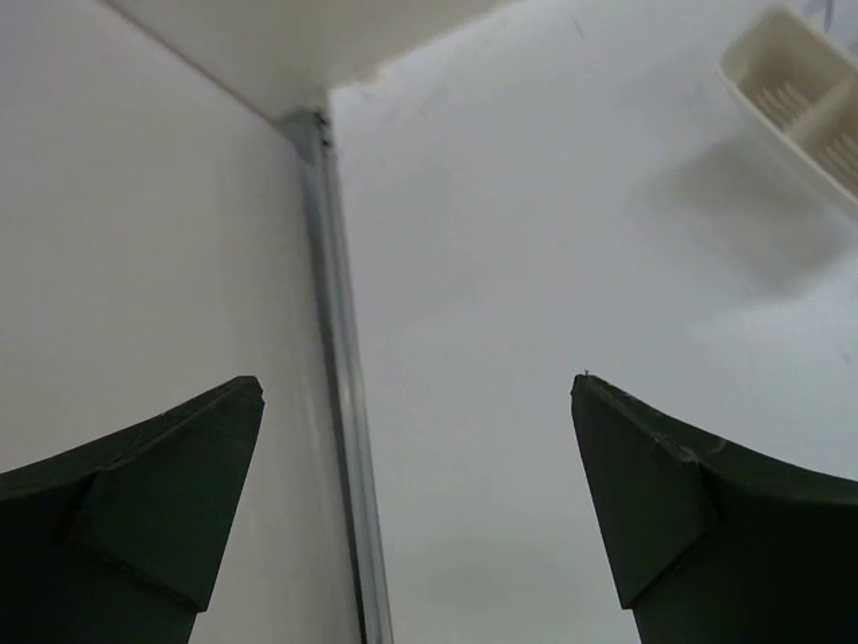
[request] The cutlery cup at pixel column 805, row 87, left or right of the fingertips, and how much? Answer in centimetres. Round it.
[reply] Approximately 23 centimetres to the right.
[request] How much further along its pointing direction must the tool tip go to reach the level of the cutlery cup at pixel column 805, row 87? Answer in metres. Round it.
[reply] 0.22 metres.
